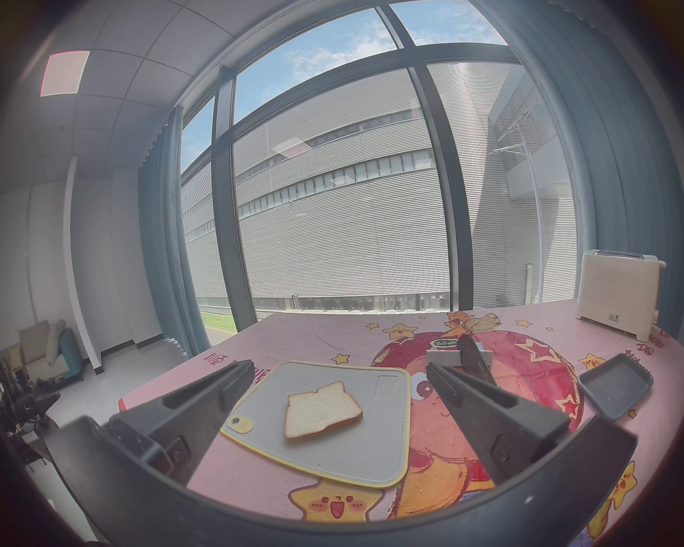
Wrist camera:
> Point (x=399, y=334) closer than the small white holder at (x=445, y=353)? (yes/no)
No.
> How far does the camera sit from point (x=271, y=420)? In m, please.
Around 0.186 m.
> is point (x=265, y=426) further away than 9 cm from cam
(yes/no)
Yes.
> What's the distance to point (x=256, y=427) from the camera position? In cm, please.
Around 17.4 cm.
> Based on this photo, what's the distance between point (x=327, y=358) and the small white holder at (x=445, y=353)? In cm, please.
Around 19.7 cm.
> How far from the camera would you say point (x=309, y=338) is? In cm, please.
Around 38.7 cm.
